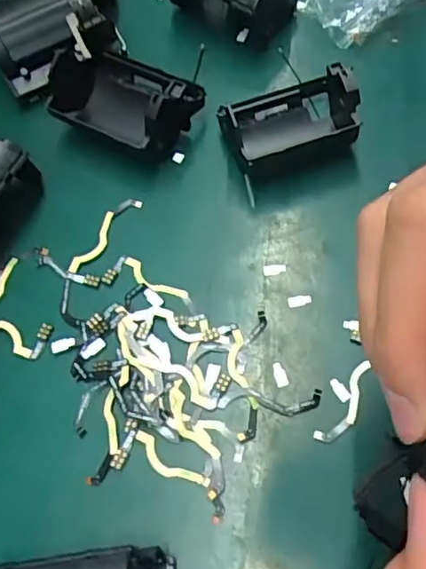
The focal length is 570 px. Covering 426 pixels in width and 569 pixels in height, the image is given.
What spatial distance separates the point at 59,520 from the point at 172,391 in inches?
2.70

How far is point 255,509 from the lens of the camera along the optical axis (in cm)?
24.4

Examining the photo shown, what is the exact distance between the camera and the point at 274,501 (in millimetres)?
244

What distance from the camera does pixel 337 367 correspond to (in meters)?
0.263

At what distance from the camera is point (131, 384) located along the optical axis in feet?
0.879

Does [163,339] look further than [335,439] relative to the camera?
Yes

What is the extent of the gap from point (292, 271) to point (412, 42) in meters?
0.170

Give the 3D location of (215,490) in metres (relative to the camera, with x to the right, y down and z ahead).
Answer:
(0.002, 0.086, 0.246)

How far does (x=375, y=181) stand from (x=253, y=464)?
0.160 metres

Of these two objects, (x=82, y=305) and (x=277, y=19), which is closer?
(x=82, y=305)

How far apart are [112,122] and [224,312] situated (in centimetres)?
13.3

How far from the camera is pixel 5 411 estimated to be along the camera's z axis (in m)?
0.275

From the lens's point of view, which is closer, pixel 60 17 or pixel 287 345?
pixel 287 345

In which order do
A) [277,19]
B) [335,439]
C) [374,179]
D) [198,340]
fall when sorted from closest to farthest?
1. [335,439]
2. [198,340]
3. [374,179]
4. [277,19]

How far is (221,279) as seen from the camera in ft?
0.950

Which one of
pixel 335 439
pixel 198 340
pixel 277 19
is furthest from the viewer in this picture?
pixel 277 19

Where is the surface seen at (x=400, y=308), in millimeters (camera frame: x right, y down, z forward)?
(42, 5, 124)

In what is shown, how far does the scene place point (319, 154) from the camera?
0.291 metres

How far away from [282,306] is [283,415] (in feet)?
0.173

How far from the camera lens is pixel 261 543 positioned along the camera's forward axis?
239mm

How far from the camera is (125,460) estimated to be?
0.847 ft

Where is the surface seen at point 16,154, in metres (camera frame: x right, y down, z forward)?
(-0.095, -0.065, 0.292)

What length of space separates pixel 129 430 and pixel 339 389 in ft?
0.312
